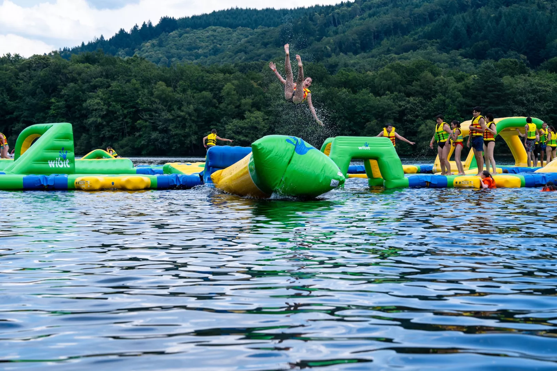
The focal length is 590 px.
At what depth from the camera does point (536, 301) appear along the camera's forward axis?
11.8 feet

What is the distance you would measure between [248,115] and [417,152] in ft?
59.6

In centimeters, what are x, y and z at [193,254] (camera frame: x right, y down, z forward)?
(-75, 61, 523)

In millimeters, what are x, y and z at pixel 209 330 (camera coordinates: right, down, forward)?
(-358, 755, 3082)

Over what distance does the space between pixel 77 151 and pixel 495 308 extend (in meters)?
68.1

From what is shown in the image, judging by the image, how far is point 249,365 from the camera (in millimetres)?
2578

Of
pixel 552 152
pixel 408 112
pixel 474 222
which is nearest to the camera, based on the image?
pixel 474 222

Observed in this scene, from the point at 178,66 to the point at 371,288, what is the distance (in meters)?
73.0

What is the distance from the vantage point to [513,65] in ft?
200

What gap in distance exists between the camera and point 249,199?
36.4 ft

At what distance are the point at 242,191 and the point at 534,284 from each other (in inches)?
306

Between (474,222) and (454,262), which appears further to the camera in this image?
(474,222)

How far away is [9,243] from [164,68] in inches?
2840

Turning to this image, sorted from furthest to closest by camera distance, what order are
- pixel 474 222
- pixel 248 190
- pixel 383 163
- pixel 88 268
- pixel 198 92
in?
pixel 198 92 > pixel 383 163 > pixel 248 190 > pixel 474 222 > pixel 88 268

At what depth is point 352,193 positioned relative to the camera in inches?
487

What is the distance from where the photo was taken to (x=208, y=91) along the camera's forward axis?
67938 mm

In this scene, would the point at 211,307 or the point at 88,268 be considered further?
the point at 88,268

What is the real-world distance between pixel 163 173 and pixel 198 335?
14897 mm

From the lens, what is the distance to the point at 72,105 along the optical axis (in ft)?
230

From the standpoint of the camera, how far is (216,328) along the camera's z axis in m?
3.11

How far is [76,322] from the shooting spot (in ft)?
10.6

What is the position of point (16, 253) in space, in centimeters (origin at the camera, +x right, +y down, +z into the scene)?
(-234, 60, 529)
